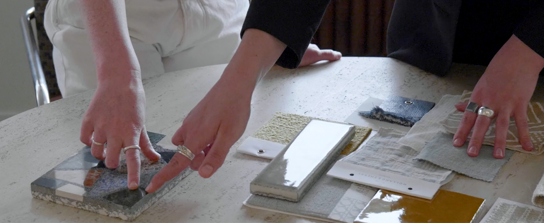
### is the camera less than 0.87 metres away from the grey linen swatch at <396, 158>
no

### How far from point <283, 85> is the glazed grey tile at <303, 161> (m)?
0.35 metres

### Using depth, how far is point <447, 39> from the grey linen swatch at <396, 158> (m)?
0.39 metres

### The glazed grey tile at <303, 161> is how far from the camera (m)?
1.07 metres

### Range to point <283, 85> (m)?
1.41 metres

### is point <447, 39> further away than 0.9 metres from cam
yes

